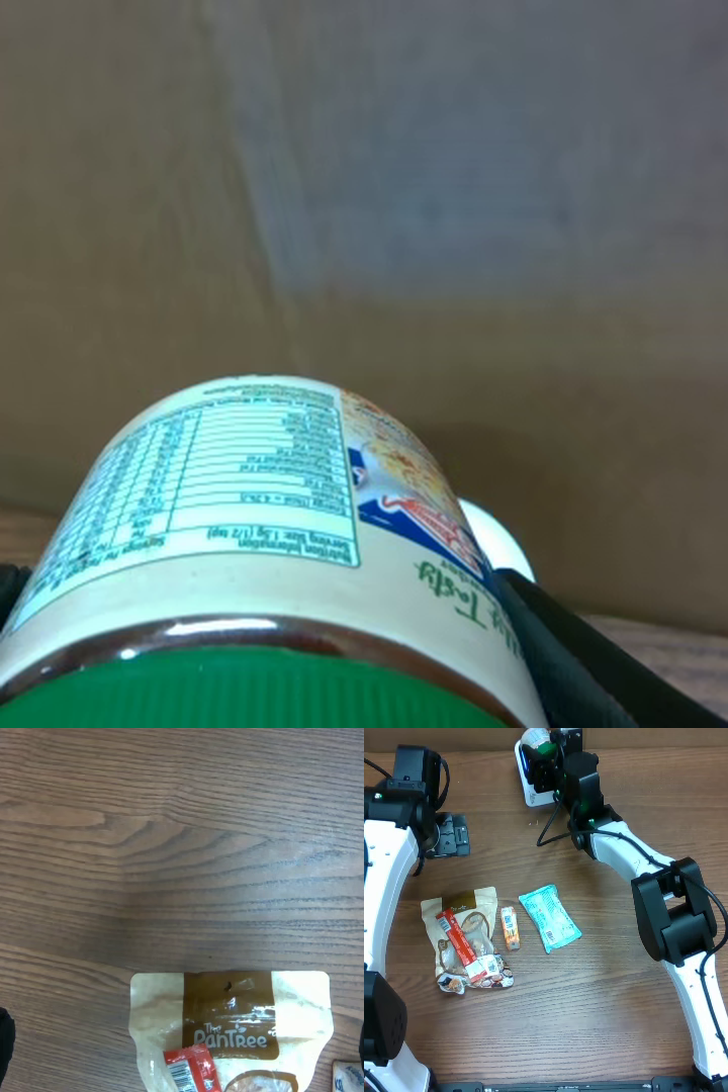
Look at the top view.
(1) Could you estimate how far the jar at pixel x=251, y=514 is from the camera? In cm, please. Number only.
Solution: 7.5
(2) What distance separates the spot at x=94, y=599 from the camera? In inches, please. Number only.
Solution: 2.6
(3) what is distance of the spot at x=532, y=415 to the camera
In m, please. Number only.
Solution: 0.190
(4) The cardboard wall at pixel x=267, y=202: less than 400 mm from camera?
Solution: Yep.
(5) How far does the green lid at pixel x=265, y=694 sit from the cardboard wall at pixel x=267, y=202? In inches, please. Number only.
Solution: 5.3
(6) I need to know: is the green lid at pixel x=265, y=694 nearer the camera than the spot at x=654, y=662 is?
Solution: Yep.
